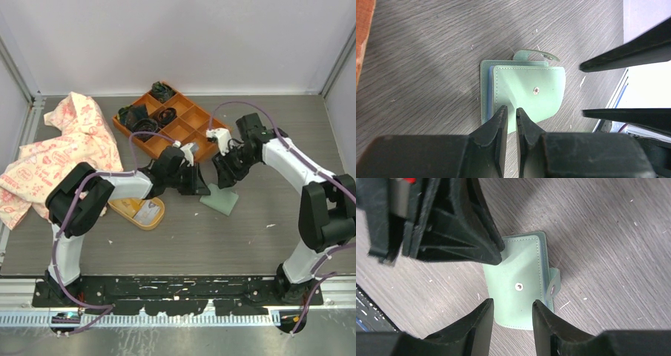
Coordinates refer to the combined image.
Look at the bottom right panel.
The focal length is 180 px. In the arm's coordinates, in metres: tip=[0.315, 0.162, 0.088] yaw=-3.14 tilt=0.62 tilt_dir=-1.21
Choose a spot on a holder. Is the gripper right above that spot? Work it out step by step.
Holder: at (524, 262)
Where the gripper would land: (523, 284)
Error right in the picture ≈ 0.000 m
Error up in the picture ≈ 0.024 m
Picture right, in the arm's axes = (cos(yaw), sin(yaw)) = (cos(-3.14), sin(-3.14)) = (-1.000, -0.002)
Picture up, in the arm's axes = (-sin(yaw), cos(yaw)) = (0.002, -1.000)
Move = error right * picture right + error up * picture up = 0.000 * (-1.000, -0.002) + 0.024 * (0.002, -1.000) = (0.000, -0.024) m
Target = tip + move = (0.315, 0.162) + (0.000, -0.024) = (0.315, 0.138) m
Distance to move = sqrt(0.000^2 + (-0.024)^2) = 0.024 m
Lined up (within 0.02 m)? 0.024 >= 0.02, so no
